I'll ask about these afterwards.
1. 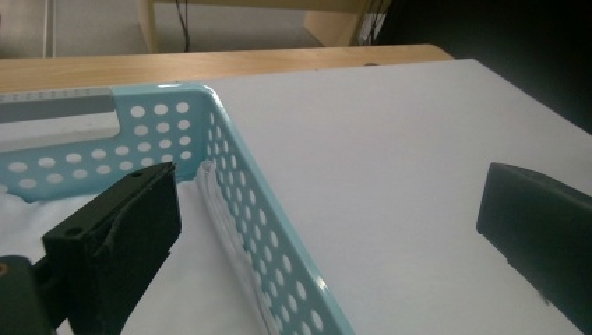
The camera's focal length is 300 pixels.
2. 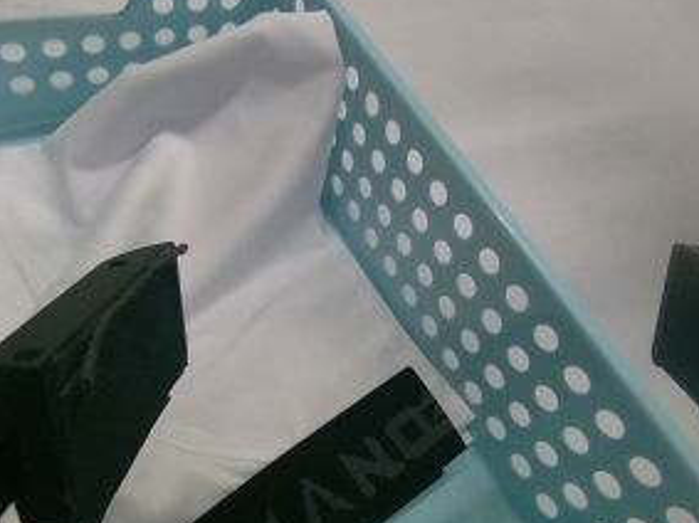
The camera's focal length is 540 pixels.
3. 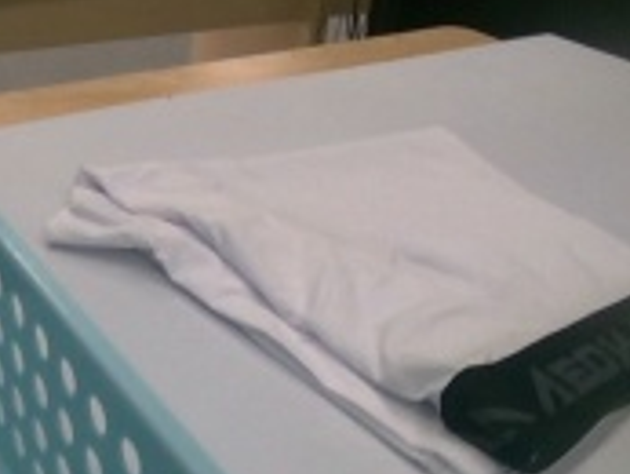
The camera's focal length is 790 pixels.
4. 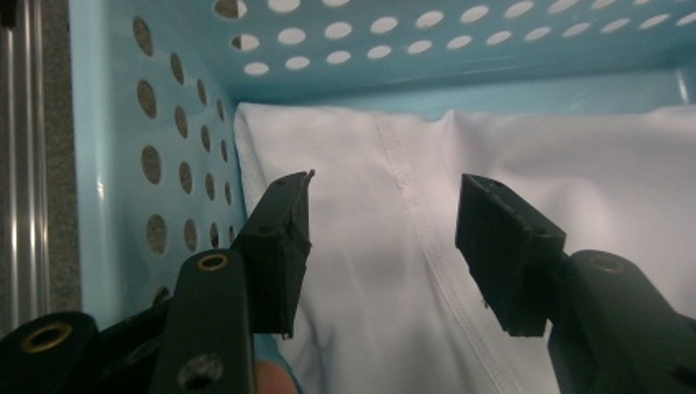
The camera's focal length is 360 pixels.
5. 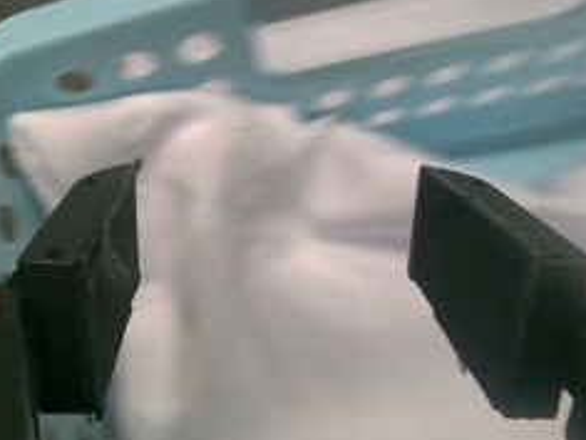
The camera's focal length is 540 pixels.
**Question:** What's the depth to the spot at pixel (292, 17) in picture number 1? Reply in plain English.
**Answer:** From the look of it, the spot at pixel (292, 17) in picture number 1 is 236.6 cm from the camera.

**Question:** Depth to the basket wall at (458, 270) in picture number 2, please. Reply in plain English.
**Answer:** Along the camera's viewing axis, the basket wall at (458, 270) in picture number 2 is 19.0 cm out.

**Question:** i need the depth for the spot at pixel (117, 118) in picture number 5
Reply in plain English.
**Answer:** Relative to the camera, the spot at pixel (117, 118) in picture number 5 sits at a depth of 13.2 cm.

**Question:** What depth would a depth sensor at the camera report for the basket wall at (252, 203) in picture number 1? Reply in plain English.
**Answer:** From the look of it, the basket wall at (252, 203) in picture number 1 is 18.3 cm from the camera.

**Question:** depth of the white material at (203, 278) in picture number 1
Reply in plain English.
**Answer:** The white material at (203, 278) in picture number 1 lies at roughly 20.2 cm from the camera.

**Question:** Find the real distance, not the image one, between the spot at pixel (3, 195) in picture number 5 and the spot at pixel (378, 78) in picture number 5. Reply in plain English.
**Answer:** The estimated distance from the spot at pixel (378, 78) in picture number 5 to the spot at pixel (3, 195) in picture number 5 is 9.8 cm.

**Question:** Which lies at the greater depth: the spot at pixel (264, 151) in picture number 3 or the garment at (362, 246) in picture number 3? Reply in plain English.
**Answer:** Seen from the camera, of the spot at pixel (264, 151) in picture number 3 and the garment at (362, 246) in picture number 3 the further one is the spot at pixel (264, 151) in picture number 3.

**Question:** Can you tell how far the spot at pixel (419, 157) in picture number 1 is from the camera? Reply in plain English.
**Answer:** Looking through the camera, the spot at pixel (419, 157) in picture number 1 is about 35.7 cm away.

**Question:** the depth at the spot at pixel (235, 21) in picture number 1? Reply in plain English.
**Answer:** The distance from the camera to the spot at pixel (235, 21) in picture number 1 comes out to 209.3 cm.

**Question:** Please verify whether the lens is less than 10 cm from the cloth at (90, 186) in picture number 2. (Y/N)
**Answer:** N

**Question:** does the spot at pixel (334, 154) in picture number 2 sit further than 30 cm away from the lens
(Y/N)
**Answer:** N

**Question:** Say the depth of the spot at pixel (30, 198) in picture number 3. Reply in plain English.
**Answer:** Measured from the camera, the spot at pixel (30, 198) in picture number 3 is 38.9 cm away.

